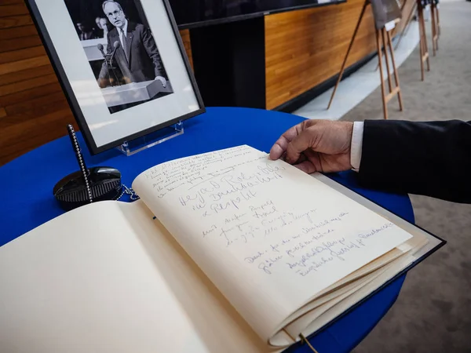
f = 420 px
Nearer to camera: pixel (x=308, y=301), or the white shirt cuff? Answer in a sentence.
Pixel (x=308, y=301) is closest.

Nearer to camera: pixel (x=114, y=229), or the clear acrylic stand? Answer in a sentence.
Pixel (x=114, y=229) is closest.

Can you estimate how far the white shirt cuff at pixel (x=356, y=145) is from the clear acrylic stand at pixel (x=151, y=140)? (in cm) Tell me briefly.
About 38.7 cm, straight-line.

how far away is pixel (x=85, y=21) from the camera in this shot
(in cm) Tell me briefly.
Approximately 70.6 cm.

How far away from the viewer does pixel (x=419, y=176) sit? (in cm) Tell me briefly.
Depth: 61.7 cm.

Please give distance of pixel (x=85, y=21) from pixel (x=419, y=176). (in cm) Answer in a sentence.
It comes to 58.5 cm.

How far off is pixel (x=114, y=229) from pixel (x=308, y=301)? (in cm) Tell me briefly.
Around 25.5 cm, point to point.

